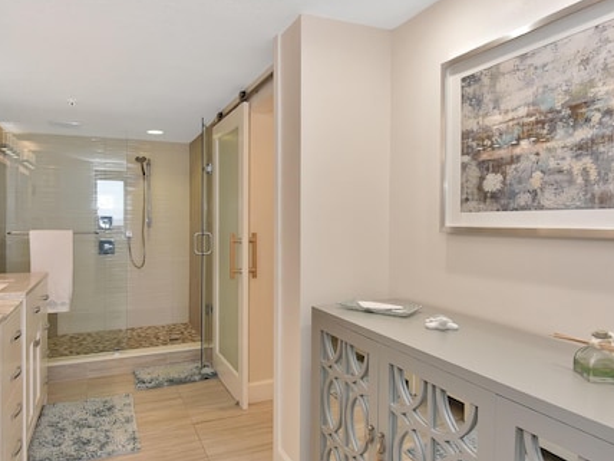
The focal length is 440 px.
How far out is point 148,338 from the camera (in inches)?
179

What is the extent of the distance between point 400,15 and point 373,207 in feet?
2.98

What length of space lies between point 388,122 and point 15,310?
204cm

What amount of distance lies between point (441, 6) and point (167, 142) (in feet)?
12.3

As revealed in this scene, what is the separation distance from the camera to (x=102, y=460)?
235cm

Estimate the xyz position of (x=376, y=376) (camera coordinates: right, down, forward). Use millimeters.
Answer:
(248, 527, 1570)

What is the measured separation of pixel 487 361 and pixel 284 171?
1.35m

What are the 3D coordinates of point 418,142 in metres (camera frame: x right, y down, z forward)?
(0.52, -0.41, 2.08)

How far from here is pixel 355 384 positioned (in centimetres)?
170

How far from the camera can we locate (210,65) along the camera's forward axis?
2.67 metres

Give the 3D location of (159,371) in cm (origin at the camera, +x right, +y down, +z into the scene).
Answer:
(-131, 125, 377)

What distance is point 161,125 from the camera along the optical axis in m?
4.23

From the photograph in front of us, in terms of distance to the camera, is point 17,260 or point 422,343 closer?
point 422,343

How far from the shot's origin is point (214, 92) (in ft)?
10.6

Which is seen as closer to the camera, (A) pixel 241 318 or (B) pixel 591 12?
(B) pixel 591 12

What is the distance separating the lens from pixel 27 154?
3941 millimetres

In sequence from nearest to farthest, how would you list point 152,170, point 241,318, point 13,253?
point 241,318
point 13,253
point 152,170

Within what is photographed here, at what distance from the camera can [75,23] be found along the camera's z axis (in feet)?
6.72

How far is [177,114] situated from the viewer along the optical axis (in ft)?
12.4

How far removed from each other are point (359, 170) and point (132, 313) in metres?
3.72

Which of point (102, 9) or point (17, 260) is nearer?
point (102, 9)

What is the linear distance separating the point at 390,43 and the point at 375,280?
1.20 m

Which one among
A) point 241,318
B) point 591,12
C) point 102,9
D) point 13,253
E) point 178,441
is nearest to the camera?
point 591,12
